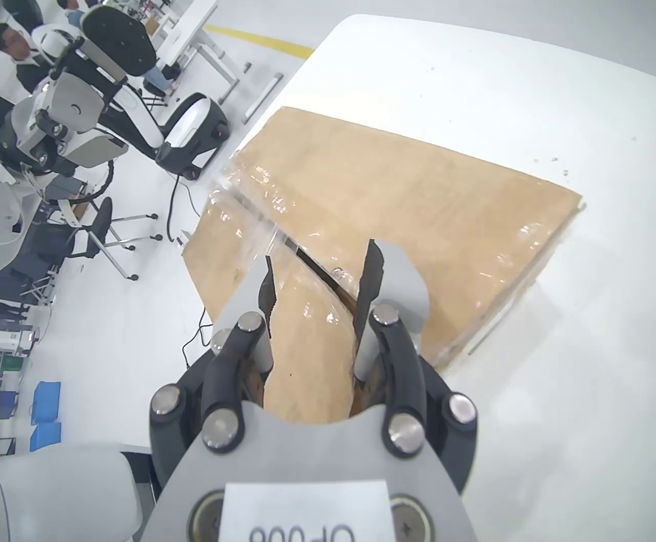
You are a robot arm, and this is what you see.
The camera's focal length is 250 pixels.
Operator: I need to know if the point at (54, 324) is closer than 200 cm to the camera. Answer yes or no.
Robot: no
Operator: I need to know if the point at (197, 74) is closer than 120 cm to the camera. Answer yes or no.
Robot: no
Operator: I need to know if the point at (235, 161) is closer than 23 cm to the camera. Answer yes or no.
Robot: no
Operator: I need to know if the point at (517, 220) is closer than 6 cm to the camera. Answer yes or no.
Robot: no
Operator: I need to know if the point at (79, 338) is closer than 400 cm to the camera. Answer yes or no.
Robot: yes
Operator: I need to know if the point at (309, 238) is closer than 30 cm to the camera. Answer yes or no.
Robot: yes
